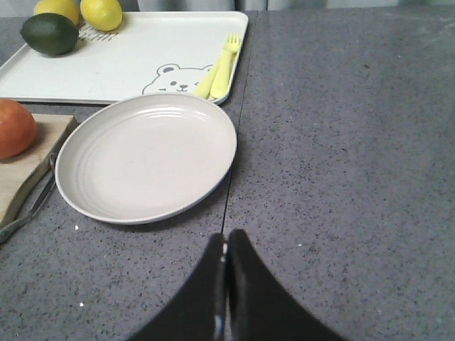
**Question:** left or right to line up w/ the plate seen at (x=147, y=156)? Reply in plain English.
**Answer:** To line up with the plate seen at (x=147, y=156), the gripper must shift left.

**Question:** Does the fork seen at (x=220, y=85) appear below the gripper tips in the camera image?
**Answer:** No.

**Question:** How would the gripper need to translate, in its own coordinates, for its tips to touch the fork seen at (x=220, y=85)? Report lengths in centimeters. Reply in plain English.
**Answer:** Getting the fingertips onto the fork seen at (x=220, y=85) requires moving 1.2 centimetres to the left, 0.2 centimetres up and 38.6 centimetres forward.

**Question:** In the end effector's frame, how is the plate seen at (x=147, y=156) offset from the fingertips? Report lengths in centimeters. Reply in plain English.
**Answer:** The hand-frame displacement from the fingertips to the plate seen at (x=147, y=156) is 9.7 centimetres to the left, 6.8 centimetres down and 29.1 centimetres forward.

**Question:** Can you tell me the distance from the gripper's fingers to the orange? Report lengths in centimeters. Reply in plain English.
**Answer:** Measured from the fingertips, the orange is 36.8 centimetres away.

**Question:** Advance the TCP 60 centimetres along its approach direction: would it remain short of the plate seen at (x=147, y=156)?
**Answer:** No.

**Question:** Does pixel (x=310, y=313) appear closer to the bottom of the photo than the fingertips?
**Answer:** Yes.

